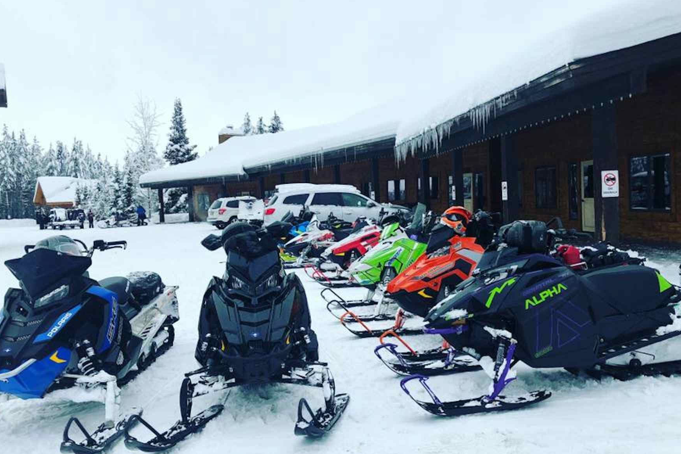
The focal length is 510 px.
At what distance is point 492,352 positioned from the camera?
11.0ft

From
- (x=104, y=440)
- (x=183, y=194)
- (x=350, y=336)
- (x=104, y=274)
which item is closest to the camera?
(x=104, y=440)

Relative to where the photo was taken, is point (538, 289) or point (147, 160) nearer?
point (538, 289)

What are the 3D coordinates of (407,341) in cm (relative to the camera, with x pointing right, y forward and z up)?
(65, 484, -110)

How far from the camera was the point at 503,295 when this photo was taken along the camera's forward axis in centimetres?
326

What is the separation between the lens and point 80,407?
3.68 metres

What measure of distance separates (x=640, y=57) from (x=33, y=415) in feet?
24.9

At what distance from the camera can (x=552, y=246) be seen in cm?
403

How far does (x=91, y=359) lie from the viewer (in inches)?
127

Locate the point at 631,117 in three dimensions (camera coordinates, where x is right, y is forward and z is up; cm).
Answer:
(650, 1128, 245)

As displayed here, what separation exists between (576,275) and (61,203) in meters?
75.2

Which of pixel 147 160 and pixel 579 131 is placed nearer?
pixel 579 131

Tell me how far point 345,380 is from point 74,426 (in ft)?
6.16

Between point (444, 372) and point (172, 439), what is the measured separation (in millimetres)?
1952

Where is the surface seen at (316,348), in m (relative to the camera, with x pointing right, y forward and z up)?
(-0.16, 3.41, -0.82)

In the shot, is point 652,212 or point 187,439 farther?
point 652,212

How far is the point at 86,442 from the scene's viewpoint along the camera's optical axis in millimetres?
2870

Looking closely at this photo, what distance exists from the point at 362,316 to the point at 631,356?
9.30ft

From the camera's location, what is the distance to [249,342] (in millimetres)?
3167

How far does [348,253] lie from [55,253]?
5.05m

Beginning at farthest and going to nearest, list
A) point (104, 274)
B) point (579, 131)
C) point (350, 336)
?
point (579, 131) > point (104, 274) > point (350, 336)

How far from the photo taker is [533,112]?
29.1 feet

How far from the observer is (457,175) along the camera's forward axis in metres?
13.5
